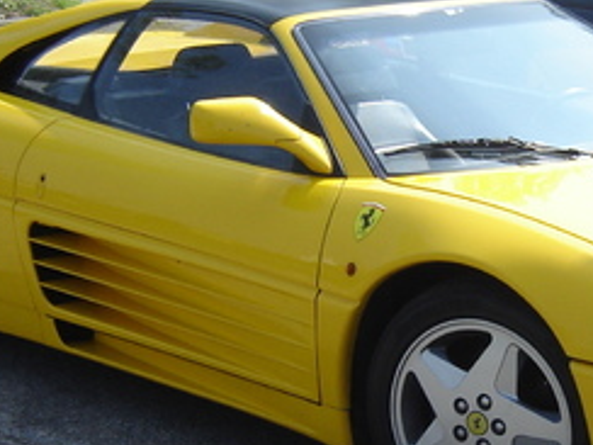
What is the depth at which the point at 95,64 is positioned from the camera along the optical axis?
18.3 ft

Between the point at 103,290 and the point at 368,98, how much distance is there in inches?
42.4

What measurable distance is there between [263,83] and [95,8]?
983 mm

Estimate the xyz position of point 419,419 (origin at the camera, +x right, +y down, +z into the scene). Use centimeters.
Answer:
(33, 53, 436)

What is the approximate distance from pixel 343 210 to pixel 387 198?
0.14 m

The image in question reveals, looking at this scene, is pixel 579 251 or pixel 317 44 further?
pixel 317 44

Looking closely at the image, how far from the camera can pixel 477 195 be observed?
4.33 m

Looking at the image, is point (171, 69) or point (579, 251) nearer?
point (579, 251)

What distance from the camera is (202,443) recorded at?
16.9 feet

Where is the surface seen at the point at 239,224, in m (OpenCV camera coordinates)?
(-0.16, 0.01, 4.72)

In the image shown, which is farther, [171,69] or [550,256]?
[171,69]

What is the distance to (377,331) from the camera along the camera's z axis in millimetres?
4446

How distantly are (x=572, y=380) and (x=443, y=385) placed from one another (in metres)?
0.42

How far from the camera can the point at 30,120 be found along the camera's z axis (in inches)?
219

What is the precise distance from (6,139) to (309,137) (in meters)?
1.34

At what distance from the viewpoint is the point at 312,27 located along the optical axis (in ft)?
16.4

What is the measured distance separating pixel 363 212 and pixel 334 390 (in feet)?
1.63

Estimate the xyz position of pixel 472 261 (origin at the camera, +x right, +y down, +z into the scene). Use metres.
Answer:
(0.44, 0.10, 4.12)

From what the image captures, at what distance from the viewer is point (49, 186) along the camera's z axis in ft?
17.5

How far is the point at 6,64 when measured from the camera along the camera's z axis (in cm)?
591

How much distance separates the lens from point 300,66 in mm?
4857
